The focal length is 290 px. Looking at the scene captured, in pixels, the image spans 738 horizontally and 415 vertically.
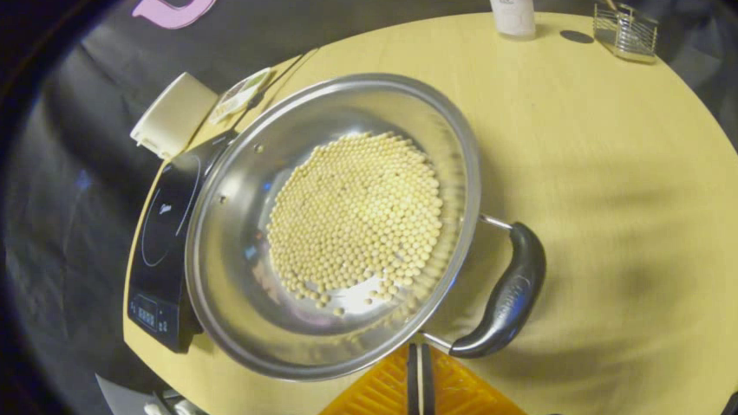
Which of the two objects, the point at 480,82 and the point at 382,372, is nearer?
the point at 382,372

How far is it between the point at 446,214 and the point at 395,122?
0.112 m

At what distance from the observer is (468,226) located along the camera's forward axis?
131 millimetres

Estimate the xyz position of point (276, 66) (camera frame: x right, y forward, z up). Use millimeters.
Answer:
(-247, 585, 399)

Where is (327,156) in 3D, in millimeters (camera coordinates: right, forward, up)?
(-45, 291, 62)

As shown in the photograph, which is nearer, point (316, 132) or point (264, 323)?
point (264, 323)

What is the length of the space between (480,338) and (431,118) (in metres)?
0.178

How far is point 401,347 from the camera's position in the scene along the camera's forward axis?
0.423 ft

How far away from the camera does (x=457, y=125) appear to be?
16.3 centimetres

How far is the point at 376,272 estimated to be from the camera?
0.215 m

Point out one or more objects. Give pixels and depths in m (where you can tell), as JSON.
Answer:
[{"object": "induction cooktop", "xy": [164, 222]}, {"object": "desk", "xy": [630, 178], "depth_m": 0.160}]

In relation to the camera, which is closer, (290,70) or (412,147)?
(412,147)

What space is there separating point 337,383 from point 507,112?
0.333 m

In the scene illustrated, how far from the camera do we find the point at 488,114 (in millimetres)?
254

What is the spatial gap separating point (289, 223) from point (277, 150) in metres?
0.096

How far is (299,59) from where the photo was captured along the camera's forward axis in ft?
1.788

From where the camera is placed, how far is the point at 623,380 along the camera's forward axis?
94 millimetres

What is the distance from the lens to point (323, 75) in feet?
1.461
